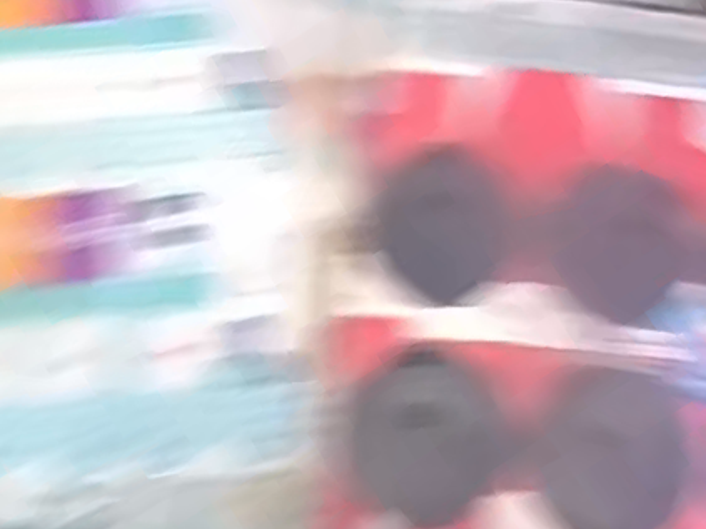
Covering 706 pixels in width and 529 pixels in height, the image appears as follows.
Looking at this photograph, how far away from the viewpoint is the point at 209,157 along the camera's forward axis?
0.89 meters

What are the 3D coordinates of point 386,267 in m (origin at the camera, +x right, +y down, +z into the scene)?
(0.031, 0.003, 0.855)

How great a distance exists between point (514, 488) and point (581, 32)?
0.44 m

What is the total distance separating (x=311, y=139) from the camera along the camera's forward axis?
2.880ft

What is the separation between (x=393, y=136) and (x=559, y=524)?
14.58 inches

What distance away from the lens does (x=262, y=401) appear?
0.82m

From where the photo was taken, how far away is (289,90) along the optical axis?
0.90m

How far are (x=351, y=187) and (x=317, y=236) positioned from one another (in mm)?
54

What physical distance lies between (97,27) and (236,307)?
0.33 m

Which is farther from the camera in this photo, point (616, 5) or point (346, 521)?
point (616, 5)

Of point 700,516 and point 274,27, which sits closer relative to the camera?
point 700,516

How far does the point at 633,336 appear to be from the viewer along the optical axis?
2.666 feet

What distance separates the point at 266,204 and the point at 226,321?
0.11 meters

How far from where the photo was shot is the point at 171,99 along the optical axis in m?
0.92

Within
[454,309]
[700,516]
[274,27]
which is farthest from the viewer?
[274,27]

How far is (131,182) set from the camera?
0.89 metres

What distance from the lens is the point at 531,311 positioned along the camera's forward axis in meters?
0.83

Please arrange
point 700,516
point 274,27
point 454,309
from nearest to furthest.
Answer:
point 700,516 → point 454,309 → point 274,27

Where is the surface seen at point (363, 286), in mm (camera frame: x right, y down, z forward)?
(9, 20, 851)

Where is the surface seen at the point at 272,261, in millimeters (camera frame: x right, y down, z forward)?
(-71, -3, 856)

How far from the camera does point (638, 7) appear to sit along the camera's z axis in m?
0.90

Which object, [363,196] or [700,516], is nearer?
[700,516]

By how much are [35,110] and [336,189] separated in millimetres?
302
